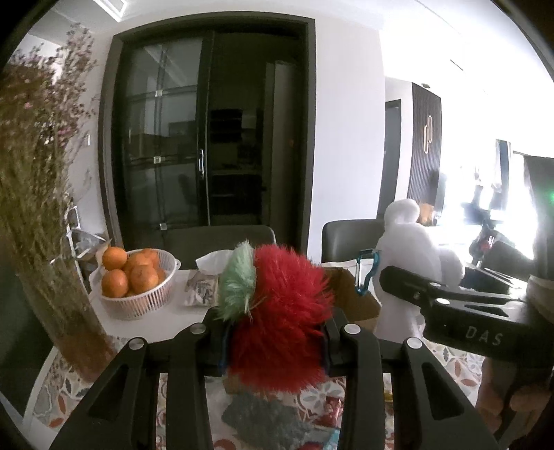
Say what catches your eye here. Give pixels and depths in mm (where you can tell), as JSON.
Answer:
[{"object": "green tuft", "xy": [237, 282], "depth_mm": 92}, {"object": "patterned tablecloth", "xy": [450, 360]}, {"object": "open cardboard box", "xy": [353, 294]}]

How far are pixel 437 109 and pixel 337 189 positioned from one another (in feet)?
8.101

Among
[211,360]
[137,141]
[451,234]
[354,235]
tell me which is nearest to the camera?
[211,360]

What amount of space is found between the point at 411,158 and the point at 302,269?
303.2cm

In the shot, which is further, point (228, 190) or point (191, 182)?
point (228, 190)

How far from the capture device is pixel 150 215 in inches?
56.76

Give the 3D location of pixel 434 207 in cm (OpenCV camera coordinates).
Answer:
(245.3, -42.5, 256.9)

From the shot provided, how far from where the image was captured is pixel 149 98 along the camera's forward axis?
1.107 meters

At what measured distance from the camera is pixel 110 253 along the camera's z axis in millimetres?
460

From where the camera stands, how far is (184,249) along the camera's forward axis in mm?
638

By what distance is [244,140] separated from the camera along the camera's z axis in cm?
146.6

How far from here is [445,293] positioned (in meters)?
0.082

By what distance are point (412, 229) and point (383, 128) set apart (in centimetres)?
165.3

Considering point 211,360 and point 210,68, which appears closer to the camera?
point 211,360

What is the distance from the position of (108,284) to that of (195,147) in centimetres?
121.9

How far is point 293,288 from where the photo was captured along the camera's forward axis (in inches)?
3.72

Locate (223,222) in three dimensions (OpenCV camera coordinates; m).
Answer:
(-0.407, -0.102, 1.665)

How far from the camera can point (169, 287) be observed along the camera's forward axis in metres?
0.482
